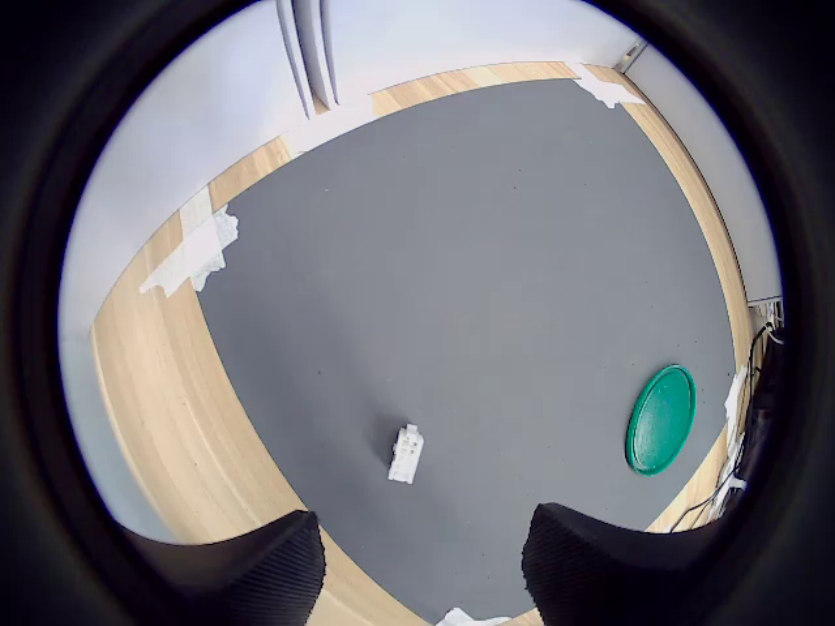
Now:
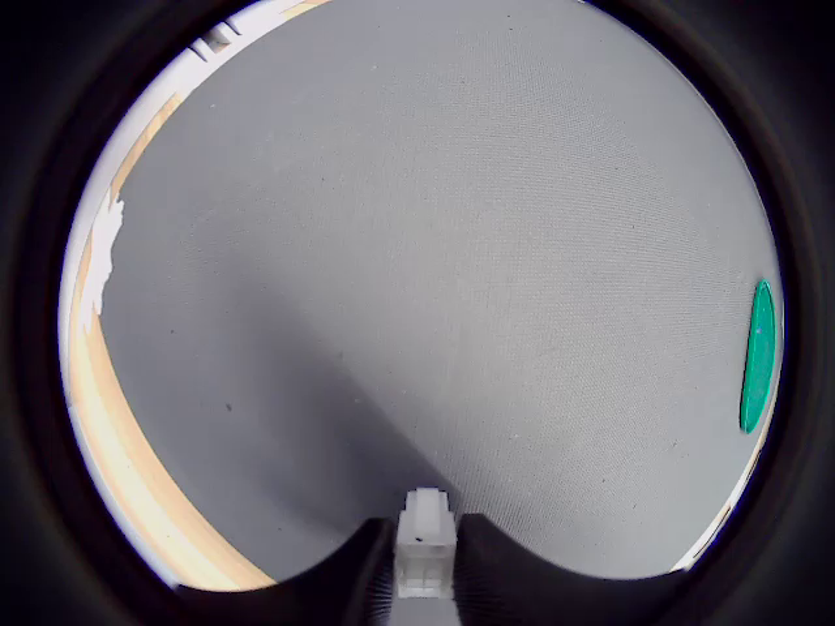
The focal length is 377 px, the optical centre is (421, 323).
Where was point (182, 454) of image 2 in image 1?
[267, 396]
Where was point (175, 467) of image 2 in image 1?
[254, 405]
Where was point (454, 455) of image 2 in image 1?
[426, 413]
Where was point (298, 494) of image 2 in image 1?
[344, 423]
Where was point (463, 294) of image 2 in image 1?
[444, 344]
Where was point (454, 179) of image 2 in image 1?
[452, 294]
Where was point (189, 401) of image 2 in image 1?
[291, 365]
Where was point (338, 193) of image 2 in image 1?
[400, 288]
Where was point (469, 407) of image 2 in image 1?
[436, 392]
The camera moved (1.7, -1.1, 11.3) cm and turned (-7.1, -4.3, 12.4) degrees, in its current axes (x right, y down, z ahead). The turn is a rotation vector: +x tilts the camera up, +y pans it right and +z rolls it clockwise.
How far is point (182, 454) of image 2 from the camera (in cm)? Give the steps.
In image 1: (267, 396)
Lens distortion: too large to triangulate
Estimated depth: about 8.6 cm
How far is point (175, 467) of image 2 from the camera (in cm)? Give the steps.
In image 1: (254, 405)
Lens distortion: too large to triangulate
Estimated depth: about 8.6 cm
